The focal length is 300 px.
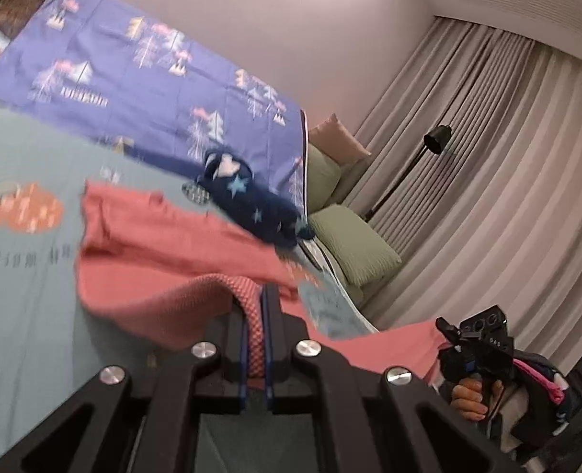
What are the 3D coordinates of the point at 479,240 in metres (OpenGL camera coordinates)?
(0.992, -0.038, -1.317)

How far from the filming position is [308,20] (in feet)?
4.463

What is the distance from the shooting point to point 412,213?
61.62 inches

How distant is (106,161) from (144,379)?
0.571 meters

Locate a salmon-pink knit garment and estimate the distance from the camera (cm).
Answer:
(153,280), 33.4 cm

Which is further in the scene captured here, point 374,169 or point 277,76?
point 374,169

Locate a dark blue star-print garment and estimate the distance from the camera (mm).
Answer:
(253,199), 661 mm

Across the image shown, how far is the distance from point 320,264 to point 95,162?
2.680 ft

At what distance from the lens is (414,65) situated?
176.8 centimetres

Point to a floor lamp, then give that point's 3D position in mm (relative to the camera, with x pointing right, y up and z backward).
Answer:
(435,141), at (766, 473, -1346)

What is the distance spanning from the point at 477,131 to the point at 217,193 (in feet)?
4.952

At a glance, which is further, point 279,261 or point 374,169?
point 374,169

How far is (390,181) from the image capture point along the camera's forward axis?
175.0 centimetres

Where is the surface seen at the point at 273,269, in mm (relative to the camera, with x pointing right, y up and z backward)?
(-32, -62, -553)

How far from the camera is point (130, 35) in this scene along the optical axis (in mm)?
883

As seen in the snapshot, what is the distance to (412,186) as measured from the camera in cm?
160.5

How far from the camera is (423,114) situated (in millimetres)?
1656

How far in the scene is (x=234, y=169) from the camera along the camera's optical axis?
0.725 m

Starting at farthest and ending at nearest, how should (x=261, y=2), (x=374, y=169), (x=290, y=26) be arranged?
(x=374, y=169) → (x=290, y=26) → (x=261, y=2)

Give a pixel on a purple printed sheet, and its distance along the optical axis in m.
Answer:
[153,74], 0.957 m

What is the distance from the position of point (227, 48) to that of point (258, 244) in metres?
1.191
